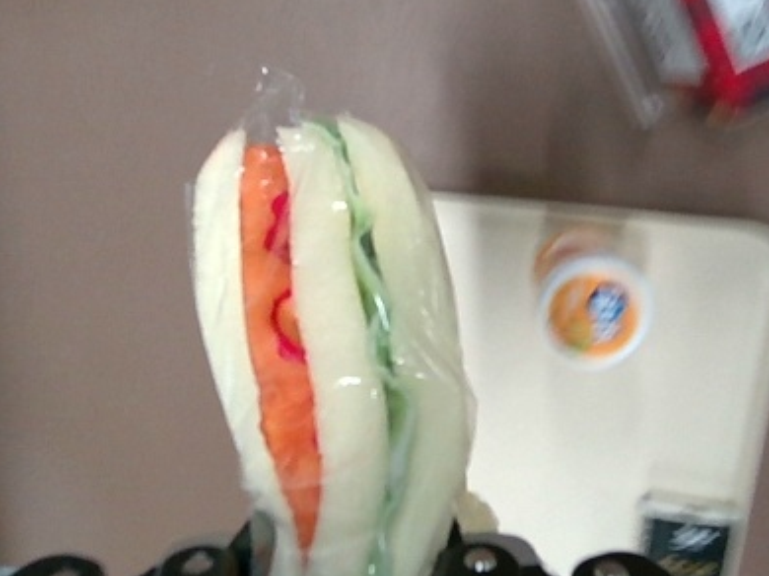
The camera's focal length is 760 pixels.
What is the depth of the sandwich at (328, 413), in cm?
12.4
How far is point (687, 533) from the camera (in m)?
0.46
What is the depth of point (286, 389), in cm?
12.0
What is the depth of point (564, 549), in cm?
48.0
